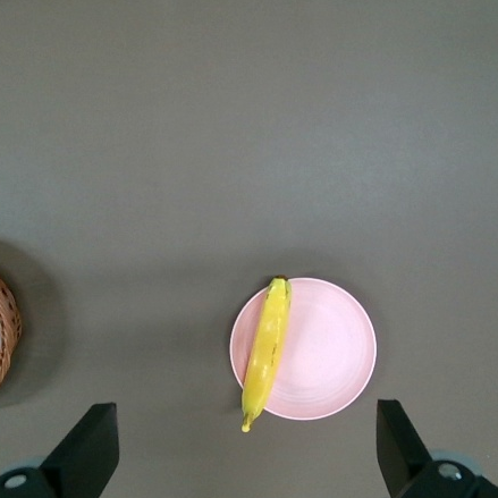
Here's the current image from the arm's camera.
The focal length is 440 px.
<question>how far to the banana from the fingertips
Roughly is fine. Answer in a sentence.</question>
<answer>The distance from the fingertips to the banana is 41 centimeters.</answer>
